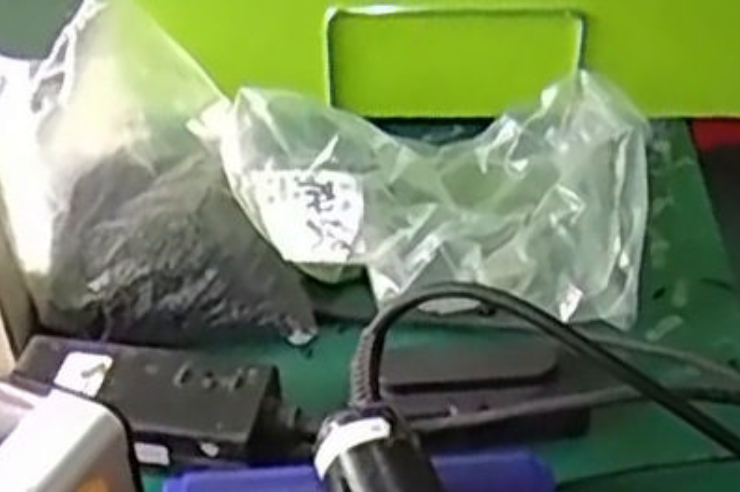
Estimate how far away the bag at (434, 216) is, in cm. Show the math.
Edge pixels: (220, 155), (648, 200)
Real span ≈ 22.3 cm
Span in the image = √((648 − 220)² + (200 − 155)²) = 430 px
Focal length ≈ 1200 px
Depth = focal length × real span / span in the image = 1200 × 22.3 / 430 = 62.2 cm
